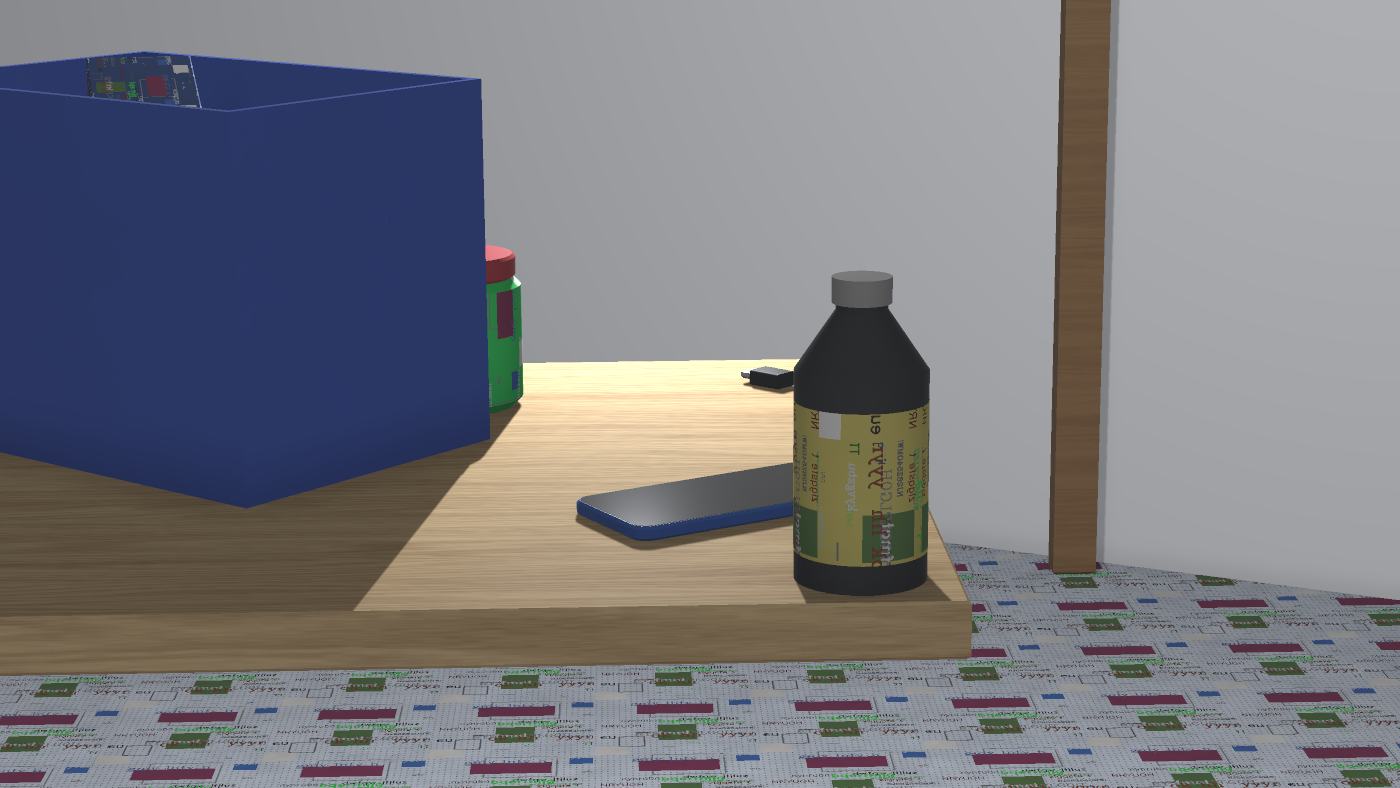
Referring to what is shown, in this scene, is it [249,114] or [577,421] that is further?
[577,421]

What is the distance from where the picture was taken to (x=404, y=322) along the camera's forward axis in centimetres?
157.1

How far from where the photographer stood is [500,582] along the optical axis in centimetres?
135.0

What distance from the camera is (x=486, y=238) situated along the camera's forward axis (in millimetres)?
4881

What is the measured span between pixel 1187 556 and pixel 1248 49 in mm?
831

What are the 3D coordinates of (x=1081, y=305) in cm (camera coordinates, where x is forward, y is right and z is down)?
(429.8, 60.9, -14.1)

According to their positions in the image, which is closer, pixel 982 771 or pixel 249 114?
pixel 249 114

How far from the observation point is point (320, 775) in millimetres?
3532

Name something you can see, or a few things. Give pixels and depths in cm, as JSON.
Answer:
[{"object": "plug", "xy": [769, 377], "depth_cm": 177.3}, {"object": "bottle", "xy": [861, 448], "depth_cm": 130.6}]

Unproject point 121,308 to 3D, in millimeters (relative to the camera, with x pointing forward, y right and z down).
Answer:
(1526, -328, -48)

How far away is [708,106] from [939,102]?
16.78 inches

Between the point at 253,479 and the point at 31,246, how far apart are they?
208 mm

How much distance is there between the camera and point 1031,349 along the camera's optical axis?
4.445 m

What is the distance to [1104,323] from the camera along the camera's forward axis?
4378 mm

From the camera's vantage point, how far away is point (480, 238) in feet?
5.293

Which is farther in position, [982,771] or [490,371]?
[982,771]

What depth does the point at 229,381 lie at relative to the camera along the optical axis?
1480 mm

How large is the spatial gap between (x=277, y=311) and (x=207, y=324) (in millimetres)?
39
